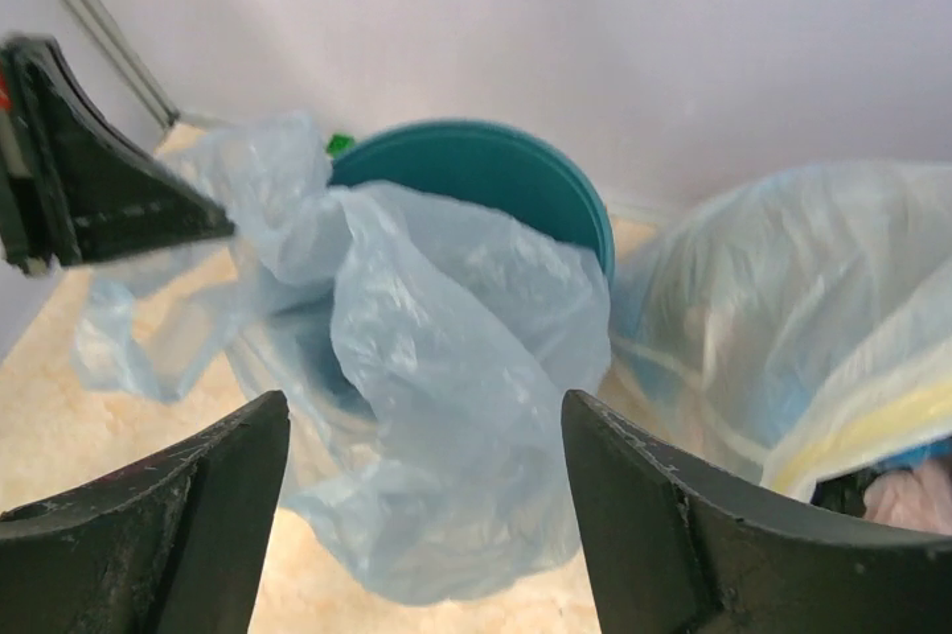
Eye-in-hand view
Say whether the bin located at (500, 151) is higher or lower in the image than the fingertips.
Higher.
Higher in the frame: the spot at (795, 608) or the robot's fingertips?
The robot's fingertips.
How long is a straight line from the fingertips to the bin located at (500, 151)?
33.5cm.
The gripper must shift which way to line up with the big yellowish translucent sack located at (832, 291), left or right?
Right.
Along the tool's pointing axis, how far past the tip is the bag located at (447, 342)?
5.6cm.
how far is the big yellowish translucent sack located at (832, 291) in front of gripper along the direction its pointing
11.4cm.
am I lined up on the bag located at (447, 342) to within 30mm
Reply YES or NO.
NO.
